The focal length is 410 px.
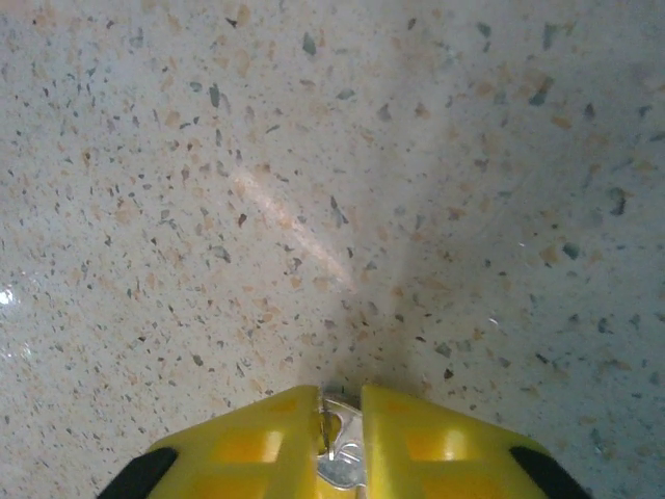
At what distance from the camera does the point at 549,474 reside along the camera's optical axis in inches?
2.19

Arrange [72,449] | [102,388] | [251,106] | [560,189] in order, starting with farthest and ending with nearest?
[72,449] → [102,388] → [251,106] → [560,189]

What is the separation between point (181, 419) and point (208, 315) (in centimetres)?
4.3

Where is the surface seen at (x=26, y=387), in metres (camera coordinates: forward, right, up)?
(0.171, -0.131, -0.057)

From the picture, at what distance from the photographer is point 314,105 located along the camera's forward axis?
0.278ft

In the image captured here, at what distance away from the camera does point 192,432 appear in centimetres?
6.9

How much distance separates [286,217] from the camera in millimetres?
95

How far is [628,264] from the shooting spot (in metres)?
0.07

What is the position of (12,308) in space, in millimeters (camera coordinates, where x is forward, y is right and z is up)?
(159, -127, -22)

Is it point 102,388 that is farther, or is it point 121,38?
point 102,388

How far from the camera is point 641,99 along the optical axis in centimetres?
6.2

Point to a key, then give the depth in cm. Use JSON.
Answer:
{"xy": [340, 464], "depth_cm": 10.6}

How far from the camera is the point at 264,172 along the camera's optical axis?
3.70 inches

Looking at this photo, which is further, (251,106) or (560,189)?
(251,106)

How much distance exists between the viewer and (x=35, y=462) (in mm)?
185

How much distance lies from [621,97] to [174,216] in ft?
0.33

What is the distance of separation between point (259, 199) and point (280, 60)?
31 mm

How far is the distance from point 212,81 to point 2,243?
0.384 feet
